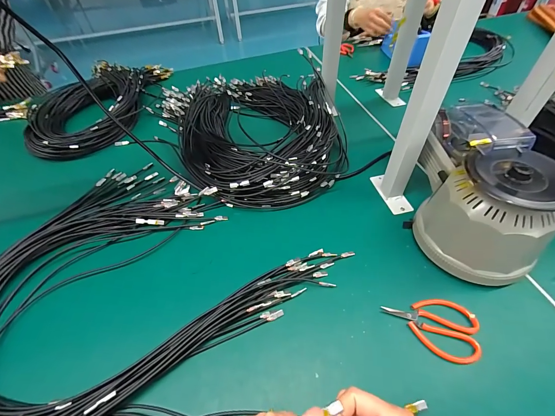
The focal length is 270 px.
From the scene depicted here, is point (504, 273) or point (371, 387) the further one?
point (504, 273)

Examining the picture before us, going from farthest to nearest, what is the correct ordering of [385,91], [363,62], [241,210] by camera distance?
1. [363,62]
2. [385,91]
3. [241,210]

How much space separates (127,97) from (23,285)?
0.530m

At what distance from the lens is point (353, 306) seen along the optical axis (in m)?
0.384

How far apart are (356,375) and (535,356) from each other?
0.695ft

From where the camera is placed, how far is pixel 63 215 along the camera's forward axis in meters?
0.519

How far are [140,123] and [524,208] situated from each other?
828mm

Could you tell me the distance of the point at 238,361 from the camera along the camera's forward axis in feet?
1.146

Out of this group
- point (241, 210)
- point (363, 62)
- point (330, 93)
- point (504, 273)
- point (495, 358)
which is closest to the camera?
point (495, 358)

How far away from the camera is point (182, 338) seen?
0.357m

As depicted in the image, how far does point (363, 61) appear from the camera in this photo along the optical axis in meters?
0.939

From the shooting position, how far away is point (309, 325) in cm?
36.8

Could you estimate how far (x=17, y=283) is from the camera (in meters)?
0.446

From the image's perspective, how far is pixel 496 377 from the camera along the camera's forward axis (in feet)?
1.045

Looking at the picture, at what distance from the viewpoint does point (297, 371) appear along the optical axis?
0.337 meters

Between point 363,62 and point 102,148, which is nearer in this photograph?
point 102,148

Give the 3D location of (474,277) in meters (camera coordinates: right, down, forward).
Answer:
(0.279, 0.099, 0.387)

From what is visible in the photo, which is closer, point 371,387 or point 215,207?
point 371,387

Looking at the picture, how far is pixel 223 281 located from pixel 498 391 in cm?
39.3

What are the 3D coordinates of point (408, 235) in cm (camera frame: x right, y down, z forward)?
(21.8, 4.6, 45.5)

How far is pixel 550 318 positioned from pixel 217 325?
43.5 centimetres

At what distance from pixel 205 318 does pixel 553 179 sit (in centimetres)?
46.9

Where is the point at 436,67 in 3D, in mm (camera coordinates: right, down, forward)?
(192, -170, 330)
